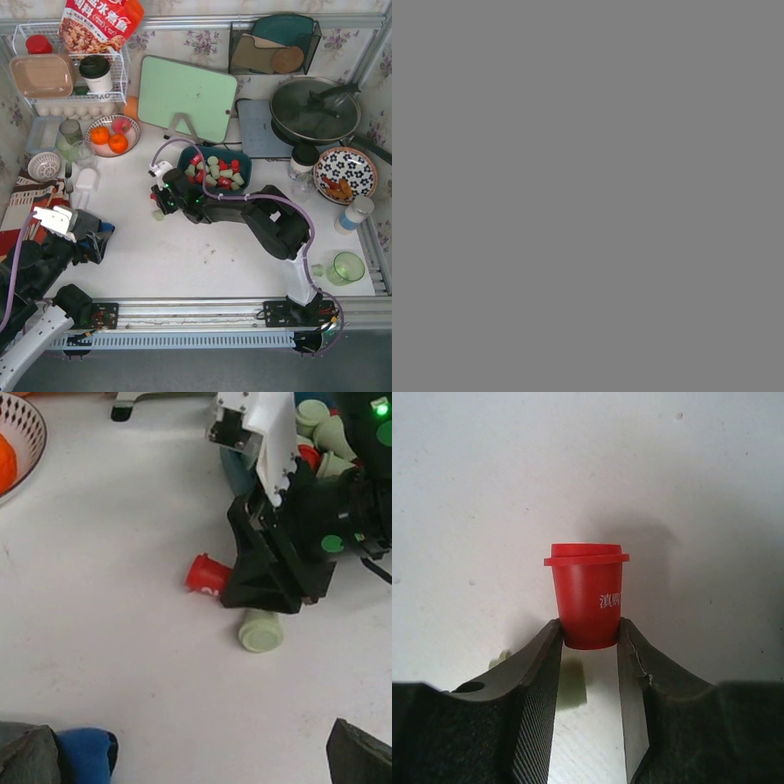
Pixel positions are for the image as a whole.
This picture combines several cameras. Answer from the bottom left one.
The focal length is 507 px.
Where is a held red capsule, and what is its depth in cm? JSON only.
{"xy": [206, 577], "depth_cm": 44.5}
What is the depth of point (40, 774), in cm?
12.8
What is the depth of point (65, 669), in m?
0.439
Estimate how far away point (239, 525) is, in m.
0.351
